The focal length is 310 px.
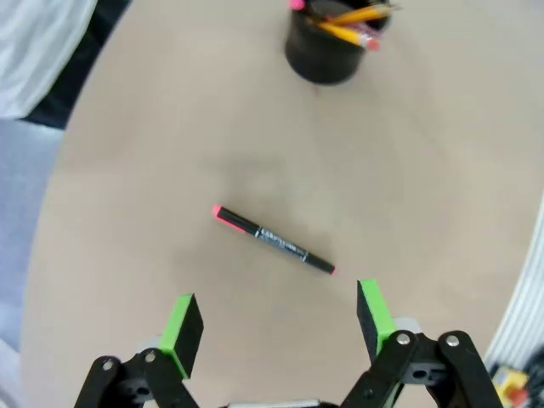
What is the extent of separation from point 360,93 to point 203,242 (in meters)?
0.23

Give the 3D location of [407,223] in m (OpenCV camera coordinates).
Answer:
(0.143, 0.014, 0.309)

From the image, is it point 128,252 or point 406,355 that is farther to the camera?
point 128,252

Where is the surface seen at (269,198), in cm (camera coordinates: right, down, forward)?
(-0.4, -1.2, 30.7)

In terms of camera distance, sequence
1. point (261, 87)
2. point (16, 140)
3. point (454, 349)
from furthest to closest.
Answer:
point (16, 140)
point (261, 87)
point (454, 349)

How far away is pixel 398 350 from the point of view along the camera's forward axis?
3.72 inches

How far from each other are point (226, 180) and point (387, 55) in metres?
0.23

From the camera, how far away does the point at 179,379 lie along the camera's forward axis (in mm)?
91

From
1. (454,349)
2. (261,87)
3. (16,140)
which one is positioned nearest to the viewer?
(454,349)

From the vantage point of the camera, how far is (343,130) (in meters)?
0.30

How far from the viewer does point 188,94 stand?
30.1 cm

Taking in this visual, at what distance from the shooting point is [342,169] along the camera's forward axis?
12.07 inches

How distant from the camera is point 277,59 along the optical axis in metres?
0.30

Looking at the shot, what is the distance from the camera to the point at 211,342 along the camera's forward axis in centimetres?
31.1

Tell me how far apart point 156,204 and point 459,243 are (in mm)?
339

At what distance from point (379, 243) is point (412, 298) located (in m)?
0.08

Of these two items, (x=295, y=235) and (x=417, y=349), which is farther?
(x=295, y=235)

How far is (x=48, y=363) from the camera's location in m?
0.31

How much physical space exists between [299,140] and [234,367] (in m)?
0.26

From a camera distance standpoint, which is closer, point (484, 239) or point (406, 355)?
point (406, 355)

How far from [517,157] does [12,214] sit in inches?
78.08

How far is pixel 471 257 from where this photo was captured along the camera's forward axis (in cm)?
31.2

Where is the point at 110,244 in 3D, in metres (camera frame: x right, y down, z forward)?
(-0.181, 0.037, 0.306)
